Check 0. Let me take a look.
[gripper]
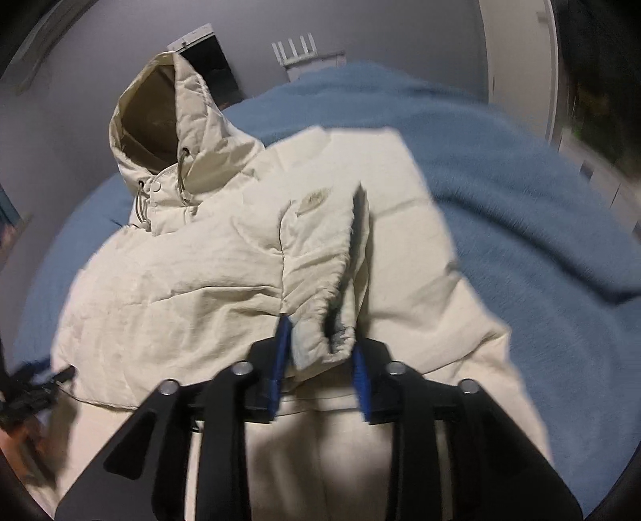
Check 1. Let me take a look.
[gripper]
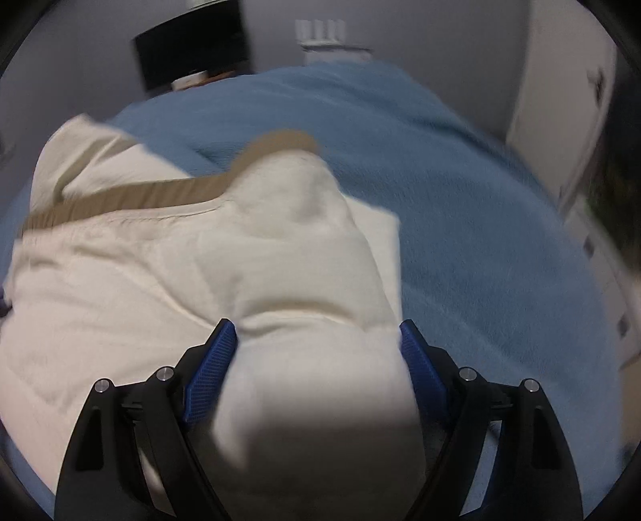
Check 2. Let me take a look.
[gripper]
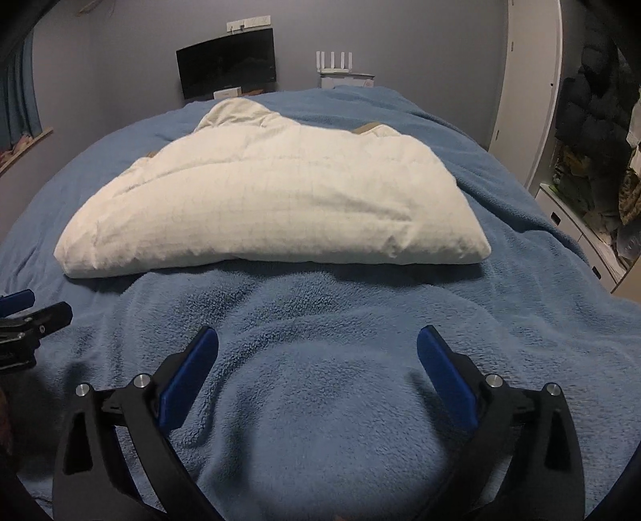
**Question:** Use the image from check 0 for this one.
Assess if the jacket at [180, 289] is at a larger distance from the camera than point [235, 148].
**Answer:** no

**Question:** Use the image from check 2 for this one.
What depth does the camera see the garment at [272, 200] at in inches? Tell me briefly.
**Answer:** Somewhere near 7.7 inches.

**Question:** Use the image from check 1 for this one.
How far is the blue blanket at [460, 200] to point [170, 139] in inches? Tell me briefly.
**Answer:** Close to 16.1 inches.

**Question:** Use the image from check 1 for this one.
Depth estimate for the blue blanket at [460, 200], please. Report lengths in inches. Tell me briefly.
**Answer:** Roughly 6.5 inches from the viewpoint.

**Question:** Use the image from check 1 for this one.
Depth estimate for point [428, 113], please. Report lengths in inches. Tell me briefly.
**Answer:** Approximately 9.6 inches.

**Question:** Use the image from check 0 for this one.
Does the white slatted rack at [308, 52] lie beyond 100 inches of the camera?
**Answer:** no

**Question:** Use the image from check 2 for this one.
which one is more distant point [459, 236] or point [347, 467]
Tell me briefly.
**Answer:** Point [459, 236].

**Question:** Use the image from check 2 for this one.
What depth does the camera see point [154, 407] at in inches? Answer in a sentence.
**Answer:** Point [154, 407] sits about 2.3 inches away.

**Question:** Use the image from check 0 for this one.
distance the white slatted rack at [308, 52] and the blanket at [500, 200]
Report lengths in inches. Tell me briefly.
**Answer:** ~64.7 inches

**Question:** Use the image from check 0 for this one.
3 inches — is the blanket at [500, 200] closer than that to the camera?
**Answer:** no

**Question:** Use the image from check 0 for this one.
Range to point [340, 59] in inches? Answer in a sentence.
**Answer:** It's about 45.0 inches away.

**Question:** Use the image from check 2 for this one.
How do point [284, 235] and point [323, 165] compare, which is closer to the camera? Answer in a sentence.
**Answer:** Point [284, 235] is nearer the lens.

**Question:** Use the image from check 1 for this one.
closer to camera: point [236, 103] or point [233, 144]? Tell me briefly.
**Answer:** point [233, 144]

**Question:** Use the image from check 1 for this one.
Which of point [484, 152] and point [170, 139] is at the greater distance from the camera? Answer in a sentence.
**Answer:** Point [170, 139] sits farther back.

